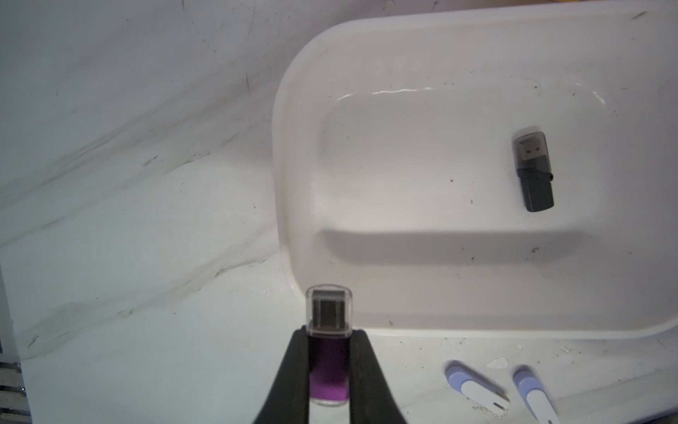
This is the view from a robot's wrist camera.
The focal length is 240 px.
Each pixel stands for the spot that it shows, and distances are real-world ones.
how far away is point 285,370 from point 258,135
roughly 0.168m
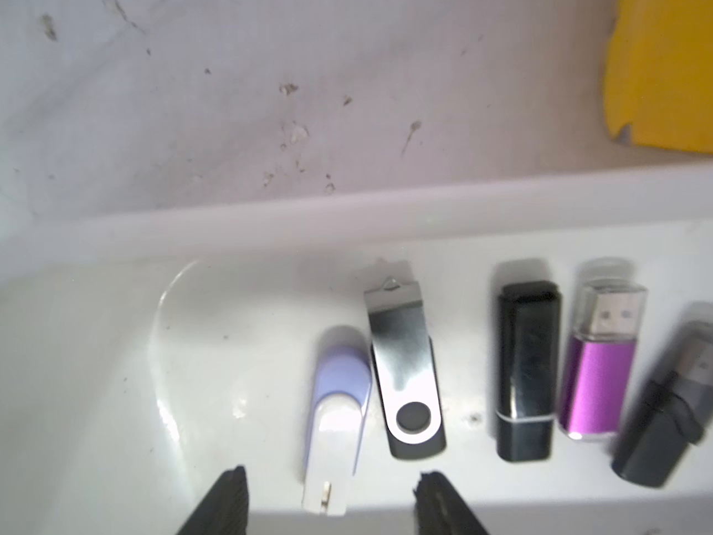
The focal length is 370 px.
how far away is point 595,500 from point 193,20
roughly 0.198m
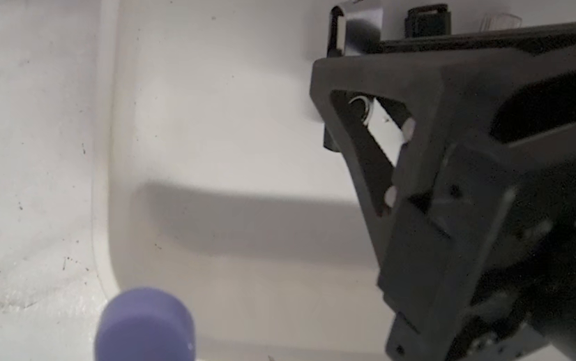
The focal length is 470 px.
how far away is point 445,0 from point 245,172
roughly 0.107m
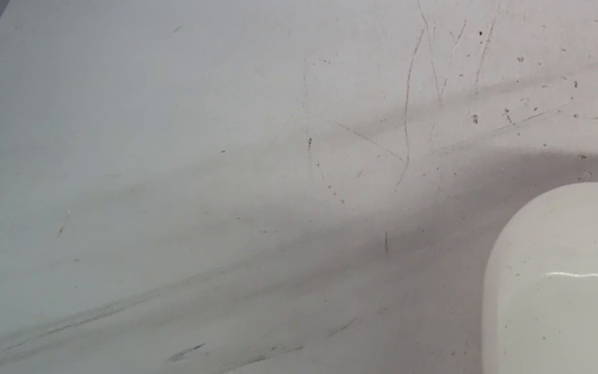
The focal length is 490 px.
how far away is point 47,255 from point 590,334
roughly 0.271m
